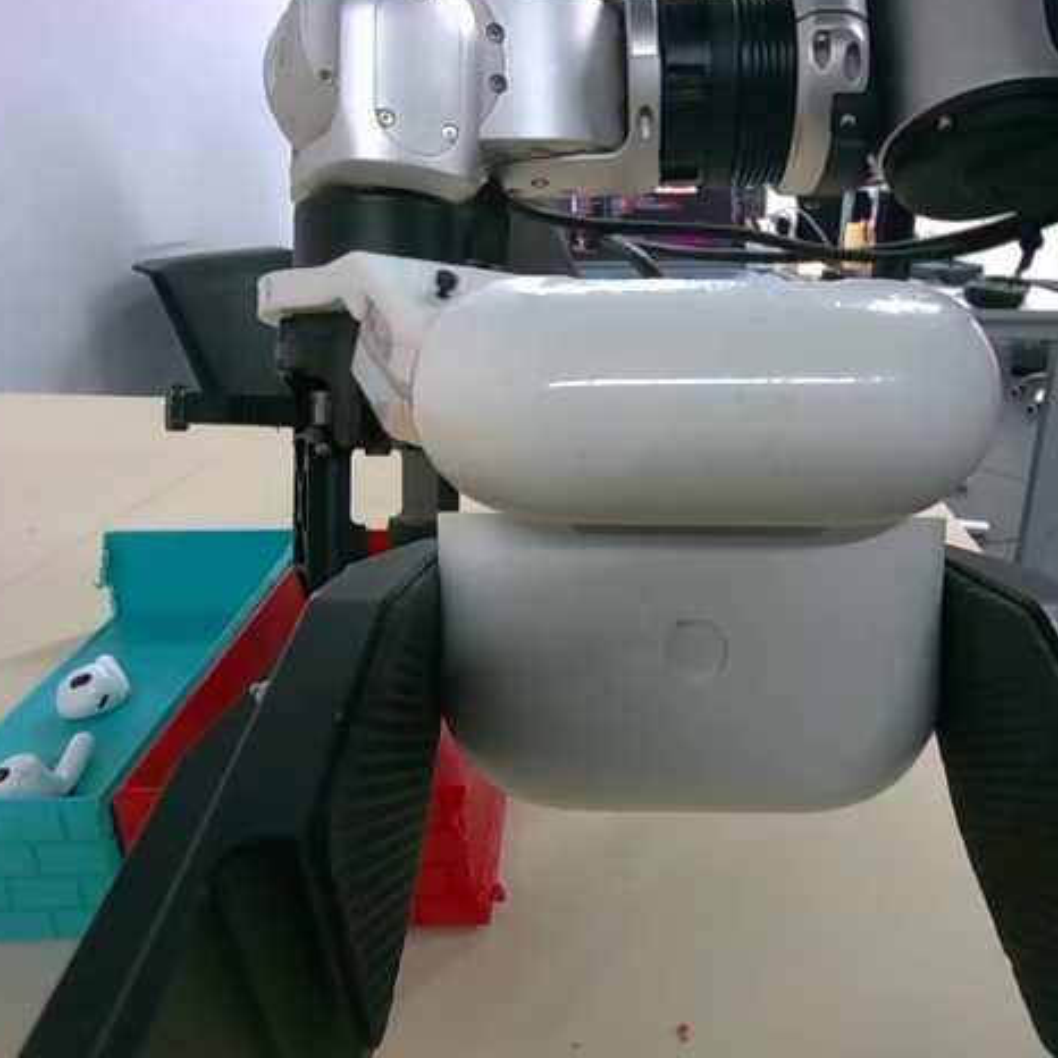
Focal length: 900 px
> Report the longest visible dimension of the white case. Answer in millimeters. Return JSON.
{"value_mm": 49}
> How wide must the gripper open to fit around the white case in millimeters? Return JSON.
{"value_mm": 27}
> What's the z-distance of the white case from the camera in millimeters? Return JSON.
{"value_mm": 84}
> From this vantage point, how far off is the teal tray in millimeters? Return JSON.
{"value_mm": 218}
